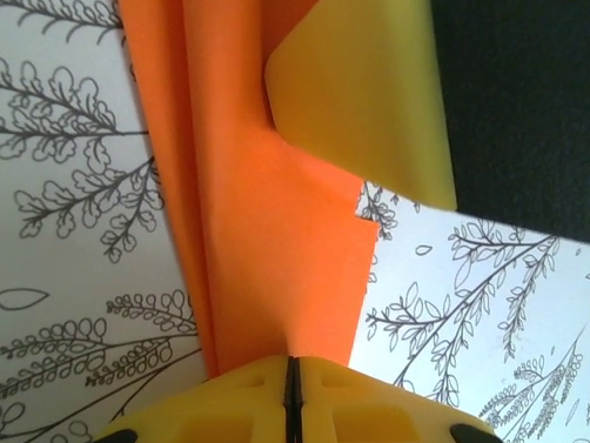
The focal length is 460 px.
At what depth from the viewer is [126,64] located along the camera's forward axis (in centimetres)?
7.1

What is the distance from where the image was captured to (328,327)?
100mm

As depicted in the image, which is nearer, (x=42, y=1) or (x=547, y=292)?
(x=42, y=1)

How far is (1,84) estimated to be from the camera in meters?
0.063

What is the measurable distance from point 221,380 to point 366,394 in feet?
0.081

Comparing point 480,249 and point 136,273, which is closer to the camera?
point 136,273

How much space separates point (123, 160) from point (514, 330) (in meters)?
0.125

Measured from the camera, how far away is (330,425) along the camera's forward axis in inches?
2.56

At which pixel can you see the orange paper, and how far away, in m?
(268, 221), 0.087 m

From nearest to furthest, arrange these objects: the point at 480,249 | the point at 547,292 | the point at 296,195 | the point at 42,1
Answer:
the point at 42,1 → the point at 296,195 → the point at 480,249 → the point at 547,292

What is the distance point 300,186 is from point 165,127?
0.093 feet

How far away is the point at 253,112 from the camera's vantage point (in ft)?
0.266

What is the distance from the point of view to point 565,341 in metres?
0.160

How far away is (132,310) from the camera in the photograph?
0.078 metres

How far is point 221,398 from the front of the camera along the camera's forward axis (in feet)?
0.239

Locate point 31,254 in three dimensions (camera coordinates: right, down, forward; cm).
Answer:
(-4.0, 0.5, 6.8)

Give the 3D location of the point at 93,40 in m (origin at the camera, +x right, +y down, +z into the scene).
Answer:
(-0.031, -0.028, 0.068)

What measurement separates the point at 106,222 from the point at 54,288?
0.013 m
